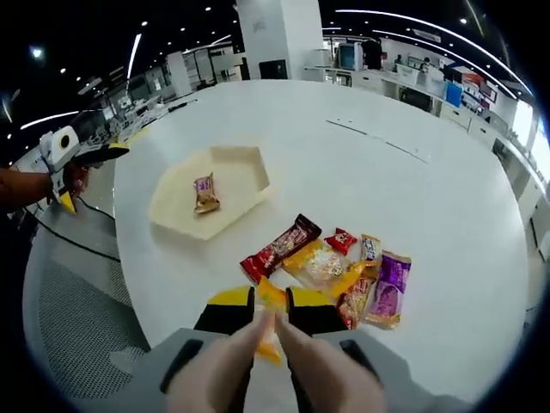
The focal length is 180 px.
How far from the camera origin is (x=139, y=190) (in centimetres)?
34.6

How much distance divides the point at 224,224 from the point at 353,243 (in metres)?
0.17

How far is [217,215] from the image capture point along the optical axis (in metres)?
0.25

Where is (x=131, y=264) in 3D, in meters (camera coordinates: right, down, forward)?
(-0.222, 0.089, 0.213)

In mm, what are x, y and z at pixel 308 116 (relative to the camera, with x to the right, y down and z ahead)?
(108, -271, 480)

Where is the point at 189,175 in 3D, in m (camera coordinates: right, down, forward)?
(-0.163, -0.064, 0.327)

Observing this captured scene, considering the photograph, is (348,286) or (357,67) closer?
(348,286)

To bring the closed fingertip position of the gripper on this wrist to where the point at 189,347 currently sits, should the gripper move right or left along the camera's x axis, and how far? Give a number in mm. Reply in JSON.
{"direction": "left", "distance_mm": 42}

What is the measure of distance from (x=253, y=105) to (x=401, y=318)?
75.4 cm

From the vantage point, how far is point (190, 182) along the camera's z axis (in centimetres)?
31.7

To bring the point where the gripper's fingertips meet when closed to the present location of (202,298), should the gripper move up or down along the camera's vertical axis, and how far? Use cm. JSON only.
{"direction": "down", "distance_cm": 4.7}

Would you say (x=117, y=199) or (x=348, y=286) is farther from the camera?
(x=117, y=199)

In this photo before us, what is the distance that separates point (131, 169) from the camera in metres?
0.44

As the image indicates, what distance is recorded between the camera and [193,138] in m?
0.48

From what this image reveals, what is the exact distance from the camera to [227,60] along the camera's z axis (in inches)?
171.97

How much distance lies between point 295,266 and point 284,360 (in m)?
0.10

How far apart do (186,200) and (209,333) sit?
26.6 centimetres

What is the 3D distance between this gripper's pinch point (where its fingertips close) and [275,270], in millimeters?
65

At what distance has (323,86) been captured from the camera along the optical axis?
80.7cm

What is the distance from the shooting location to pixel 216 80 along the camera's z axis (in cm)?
491.5

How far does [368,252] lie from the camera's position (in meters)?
0.18

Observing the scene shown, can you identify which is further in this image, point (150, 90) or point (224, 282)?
point (150, 90)

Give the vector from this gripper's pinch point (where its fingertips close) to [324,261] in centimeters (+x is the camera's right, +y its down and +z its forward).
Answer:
(4.2, 0.0, 4.7)

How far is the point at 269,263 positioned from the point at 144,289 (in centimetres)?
18.0

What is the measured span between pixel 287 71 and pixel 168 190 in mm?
2871

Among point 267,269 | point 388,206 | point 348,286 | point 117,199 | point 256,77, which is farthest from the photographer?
point 256,77

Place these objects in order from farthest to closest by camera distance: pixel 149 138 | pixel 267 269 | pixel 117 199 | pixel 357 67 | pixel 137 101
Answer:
1. pixel 137 101
2. pixel 357 67
3. pixel 149 138
4. pixel 117 199
5. pixel 267 269
